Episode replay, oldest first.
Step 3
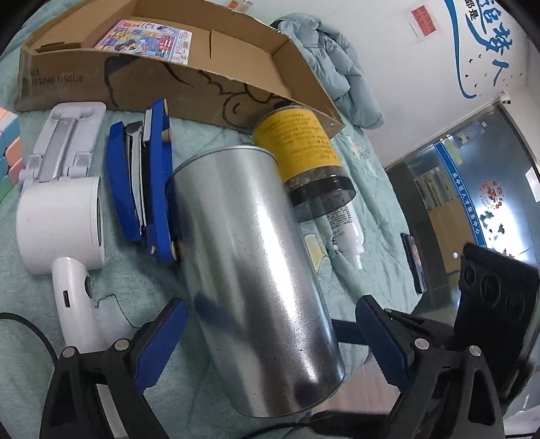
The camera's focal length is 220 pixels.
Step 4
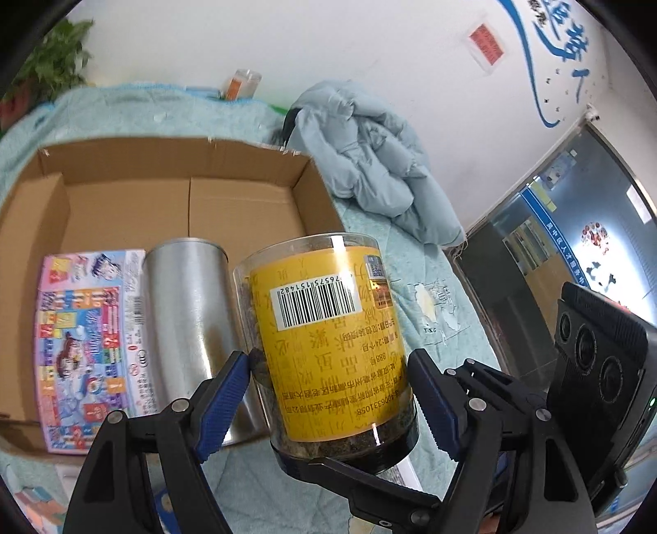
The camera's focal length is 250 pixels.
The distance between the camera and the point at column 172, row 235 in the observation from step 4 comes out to 262mm.
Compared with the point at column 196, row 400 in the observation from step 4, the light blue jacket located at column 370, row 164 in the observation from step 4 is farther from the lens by 370mm.
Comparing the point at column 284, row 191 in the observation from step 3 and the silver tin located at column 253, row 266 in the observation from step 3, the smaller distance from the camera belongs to the silver tin located at column 253, row 266 in the observation from step 3.
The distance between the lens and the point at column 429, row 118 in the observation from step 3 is 1503mm.
